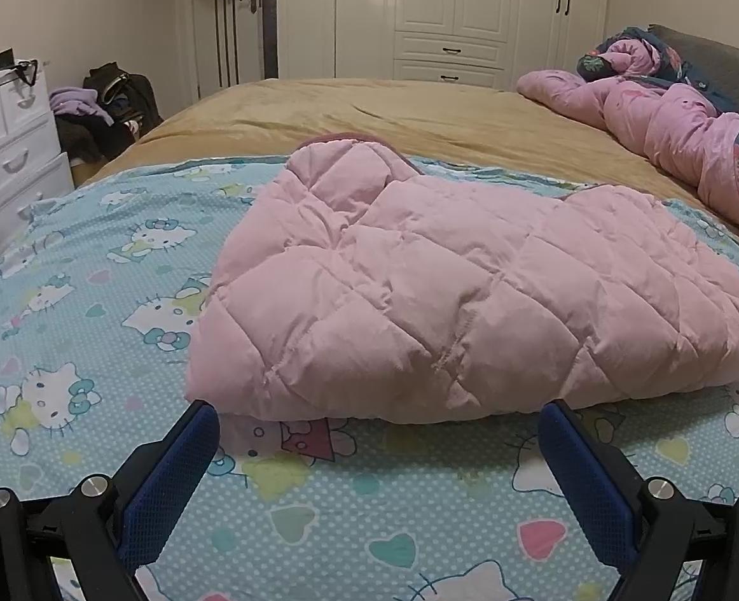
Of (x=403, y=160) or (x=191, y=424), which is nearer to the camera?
(x=191, y=424)

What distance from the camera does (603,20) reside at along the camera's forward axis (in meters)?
1.986

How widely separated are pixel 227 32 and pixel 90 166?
1.926 meters

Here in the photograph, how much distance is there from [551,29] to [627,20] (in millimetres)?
601

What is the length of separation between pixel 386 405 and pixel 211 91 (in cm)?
348.8

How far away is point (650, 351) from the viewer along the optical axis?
232 mm

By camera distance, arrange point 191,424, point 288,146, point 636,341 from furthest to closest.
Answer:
point 288,146 > point 636,341 > point 191,424

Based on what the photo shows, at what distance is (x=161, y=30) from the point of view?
222.9 cm

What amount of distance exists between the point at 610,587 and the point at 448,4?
291.9 cm

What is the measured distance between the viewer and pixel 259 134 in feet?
2.770

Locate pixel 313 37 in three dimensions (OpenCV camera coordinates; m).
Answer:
(-0.386, -1.781, 2.213)

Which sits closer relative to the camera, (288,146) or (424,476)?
(424,476)

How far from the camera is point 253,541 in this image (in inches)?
8.14

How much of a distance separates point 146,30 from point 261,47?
0.930 metres

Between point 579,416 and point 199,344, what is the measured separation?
29.7 cm

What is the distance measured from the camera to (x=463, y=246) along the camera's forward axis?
10.78 inches

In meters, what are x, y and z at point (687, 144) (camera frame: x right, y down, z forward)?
(0.865, -0.425, 0.738)

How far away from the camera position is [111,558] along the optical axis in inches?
1.83

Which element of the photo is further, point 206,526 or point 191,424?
point 206,526

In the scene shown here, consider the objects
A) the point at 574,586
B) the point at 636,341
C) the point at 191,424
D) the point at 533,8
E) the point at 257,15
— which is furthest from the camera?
the point at 257,15

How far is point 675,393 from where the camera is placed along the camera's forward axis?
0.943 ft

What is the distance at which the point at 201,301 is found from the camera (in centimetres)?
38.0

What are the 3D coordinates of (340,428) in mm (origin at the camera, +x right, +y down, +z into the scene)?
(-21, 93, 275)
